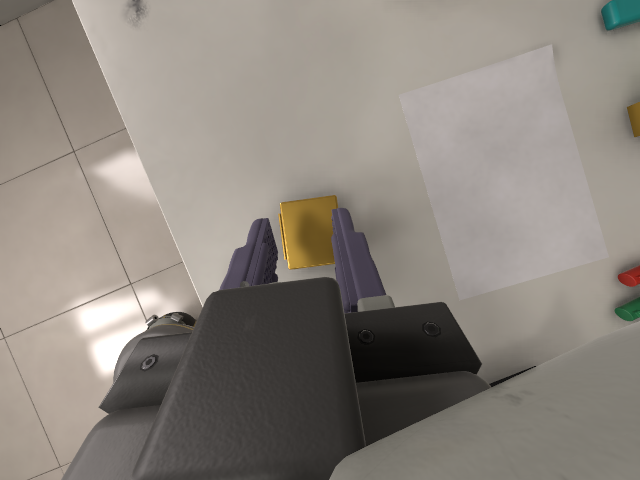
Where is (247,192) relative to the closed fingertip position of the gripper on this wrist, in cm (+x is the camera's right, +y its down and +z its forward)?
(-6.2, -4.2, 8.4)

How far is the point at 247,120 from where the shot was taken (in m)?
0.240

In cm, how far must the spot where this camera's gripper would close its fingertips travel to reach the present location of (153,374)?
10.7

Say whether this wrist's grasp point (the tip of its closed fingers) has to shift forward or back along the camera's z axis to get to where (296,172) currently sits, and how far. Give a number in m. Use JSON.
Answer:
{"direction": "forward", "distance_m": 0.082}

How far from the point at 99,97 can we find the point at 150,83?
115.2cm

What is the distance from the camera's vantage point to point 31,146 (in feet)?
3.330

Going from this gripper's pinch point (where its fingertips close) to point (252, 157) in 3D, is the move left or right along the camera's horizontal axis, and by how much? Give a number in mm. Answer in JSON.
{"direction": "left", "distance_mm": 56}

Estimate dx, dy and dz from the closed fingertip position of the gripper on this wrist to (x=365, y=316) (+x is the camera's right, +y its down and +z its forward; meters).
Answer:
(0.024, 0.028, -0.086)

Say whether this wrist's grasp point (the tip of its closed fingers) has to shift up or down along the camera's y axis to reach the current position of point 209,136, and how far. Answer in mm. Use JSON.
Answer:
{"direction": "up", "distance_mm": 98}

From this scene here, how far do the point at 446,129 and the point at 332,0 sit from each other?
0.168 meters

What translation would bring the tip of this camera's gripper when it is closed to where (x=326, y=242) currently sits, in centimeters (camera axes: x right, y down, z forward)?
(1.6, 0.8, 4.5)

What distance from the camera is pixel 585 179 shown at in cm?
23.3

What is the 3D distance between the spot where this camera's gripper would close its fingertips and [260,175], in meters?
0.113

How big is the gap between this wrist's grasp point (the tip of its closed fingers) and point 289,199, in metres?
0.092

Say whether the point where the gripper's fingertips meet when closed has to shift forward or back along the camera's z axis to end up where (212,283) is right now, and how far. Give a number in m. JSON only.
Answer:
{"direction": "forward", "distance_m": 0.086}

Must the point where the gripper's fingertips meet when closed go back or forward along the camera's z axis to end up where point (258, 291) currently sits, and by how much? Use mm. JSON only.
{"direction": "back", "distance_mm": 103}

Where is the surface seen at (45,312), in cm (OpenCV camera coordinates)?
(-116.6, 30.8, 102.7)

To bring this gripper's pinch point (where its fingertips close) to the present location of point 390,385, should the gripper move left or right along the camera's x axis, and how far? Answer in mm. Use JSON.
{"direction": "right", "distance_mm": 27}

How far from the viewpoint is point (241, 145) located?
24.1cm

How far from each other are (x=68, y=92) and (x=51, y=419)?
138.7 centimetres
